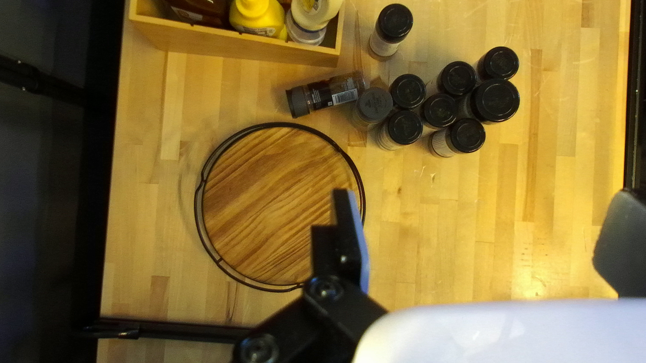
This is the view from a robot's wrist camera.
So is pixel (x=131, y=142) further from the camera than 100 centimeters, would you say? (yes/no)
No.
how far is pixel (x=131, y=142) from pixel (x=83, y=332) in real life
28.0 centimeters.
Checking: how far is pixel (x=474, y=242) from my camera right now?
68.1 centimeters.
